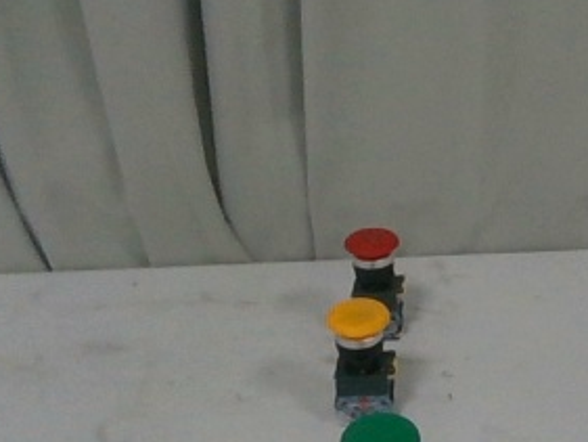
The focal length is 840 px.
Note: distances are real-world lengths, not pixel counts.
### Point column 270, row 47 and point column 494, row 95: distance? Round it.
Best guess: 17 centimeters.

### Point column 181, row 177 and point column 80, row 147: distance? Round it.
Best guess: 8 centimeters.

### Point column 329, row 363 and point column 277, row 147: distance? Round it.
Best guess: 18 centimeters.

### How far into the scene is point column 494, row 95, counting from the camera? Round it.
It's 62 centimeters away.

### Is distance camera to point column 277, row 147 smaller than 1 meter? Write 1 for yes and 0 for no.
1

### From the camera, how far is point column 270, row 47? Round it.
Looks like 62 centimeters.

